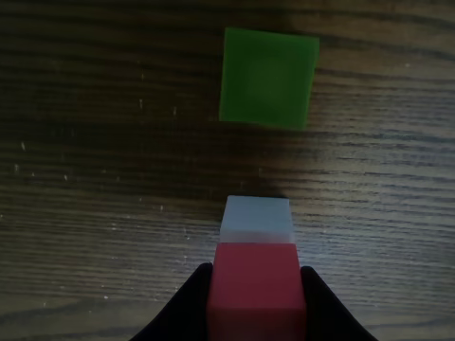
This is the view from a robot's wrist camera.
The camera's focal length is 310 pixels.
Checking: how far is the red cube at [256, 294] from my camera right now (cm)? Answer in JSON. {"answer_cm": 8.1}
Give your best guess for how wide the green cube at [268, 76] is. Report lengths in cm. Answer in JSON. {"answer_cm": 2.5}
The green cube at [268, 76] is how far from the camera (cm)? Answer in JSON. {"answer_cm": 8.7}
